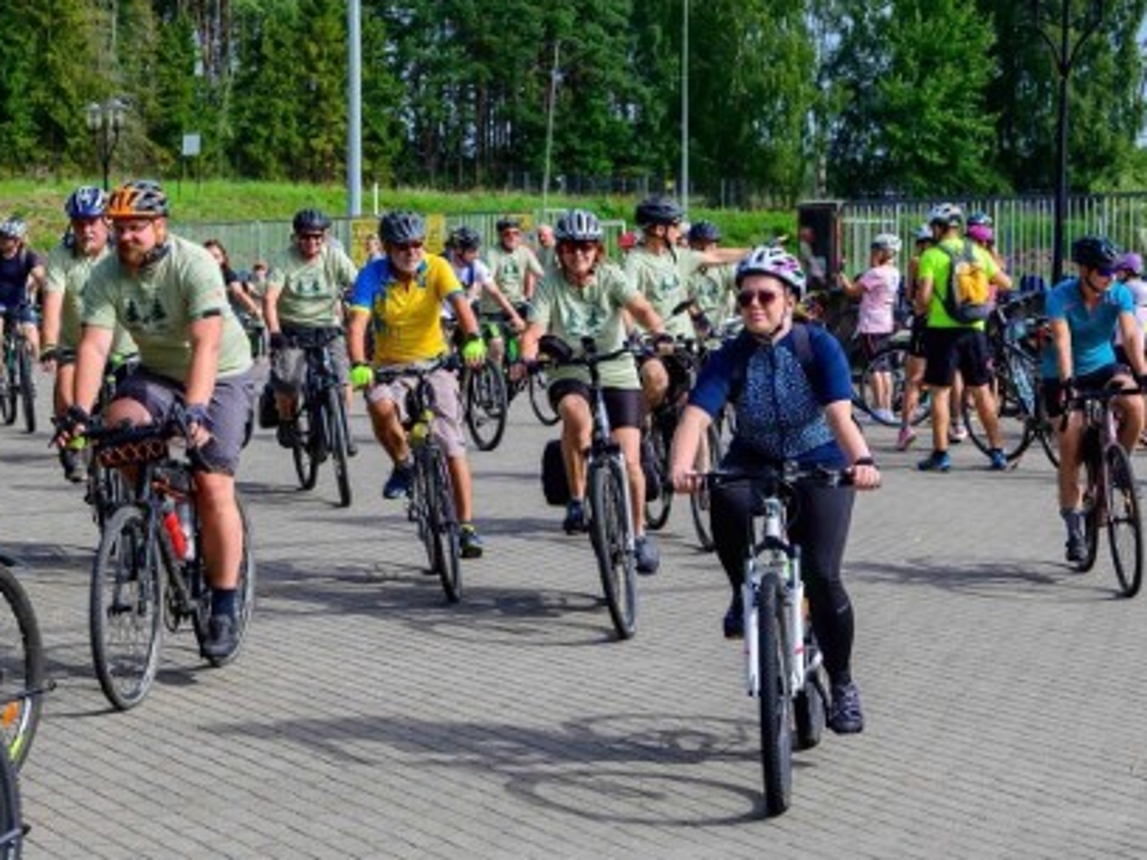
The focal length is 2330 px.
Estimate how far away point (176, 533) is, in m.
9.016
